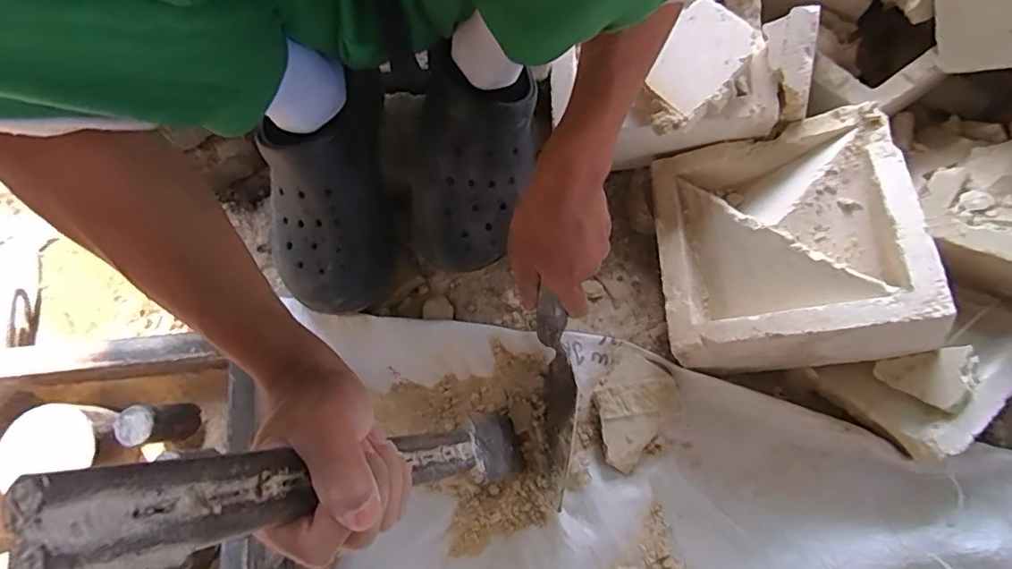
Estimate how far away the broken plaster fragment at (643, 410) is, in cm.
50.4
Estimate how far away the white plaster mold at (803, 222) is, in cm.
48.6
